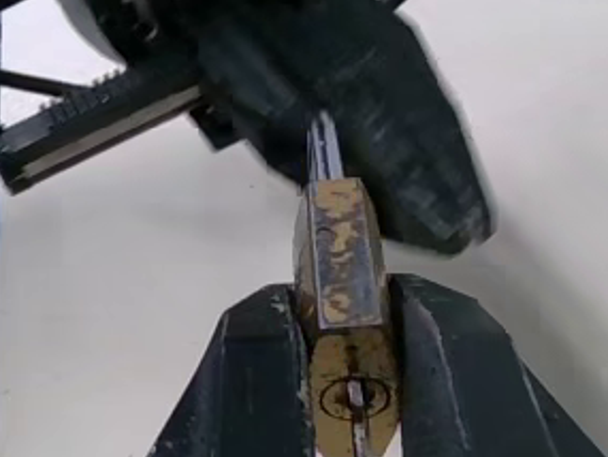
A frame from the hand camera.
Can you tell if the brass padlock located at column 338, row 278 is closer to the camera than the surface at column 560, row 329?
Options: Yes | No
Yes
